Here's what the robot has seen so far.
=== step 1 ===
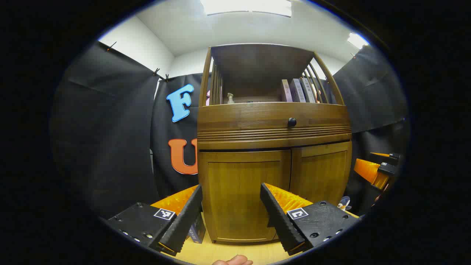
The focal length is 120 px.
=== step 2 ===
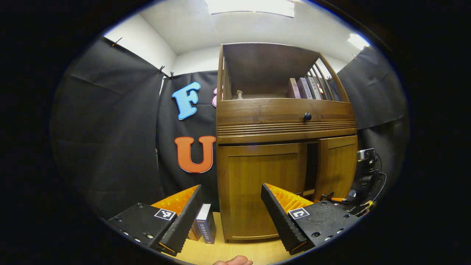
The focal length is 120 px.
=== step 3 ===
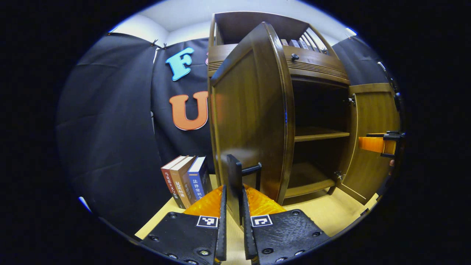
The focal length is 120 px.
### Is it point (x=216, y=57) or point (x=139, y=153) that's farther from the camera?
Point (x=139, y=153).

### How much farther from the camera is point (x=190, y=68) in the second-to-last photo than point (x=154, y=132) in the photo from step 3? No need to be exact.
60 cm.

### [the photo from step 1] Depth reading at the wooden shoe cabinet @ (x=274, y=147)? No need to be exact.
31 cm.

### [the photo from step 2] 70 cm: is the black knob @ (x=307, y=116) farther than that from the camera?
No.

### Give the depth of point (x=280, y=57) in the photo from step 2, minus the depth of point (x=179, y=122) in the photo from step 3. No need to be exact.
-22 cm.

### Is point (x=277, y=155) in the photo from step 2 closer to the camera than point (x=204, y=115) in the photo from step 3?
Yes.

